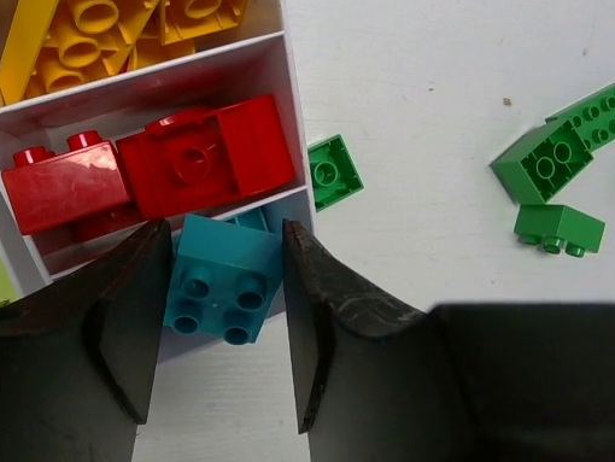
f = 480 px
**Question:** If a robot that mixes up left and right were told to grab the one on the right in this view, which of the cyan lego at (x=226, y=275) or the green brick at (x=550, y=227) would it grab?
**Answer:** The cyan lego.

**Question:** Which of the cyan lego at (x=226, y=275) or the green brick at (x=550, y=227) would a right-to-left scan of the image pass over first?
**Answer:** The green brick.

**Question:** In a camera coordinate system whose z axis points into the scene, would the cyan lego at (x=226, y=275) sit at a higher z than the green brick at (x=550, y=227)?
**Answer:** No.

